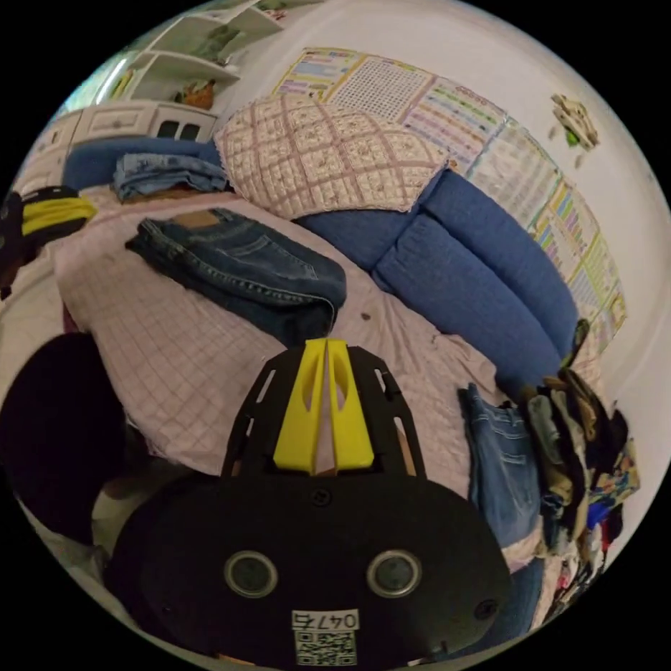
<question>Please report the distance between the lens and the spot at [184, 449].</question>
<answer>178 mm.</answer>
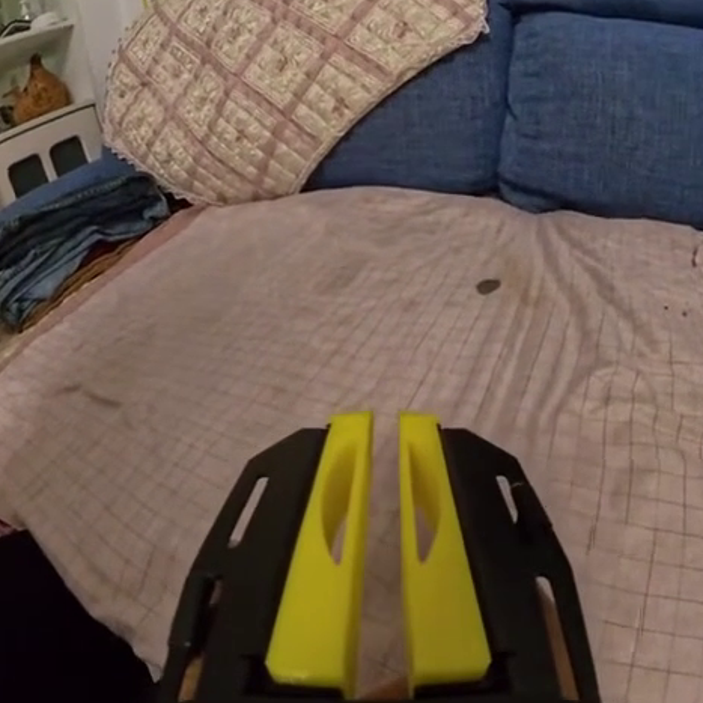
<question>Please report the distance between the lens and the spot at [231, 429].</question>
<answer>413 mm.</answer>
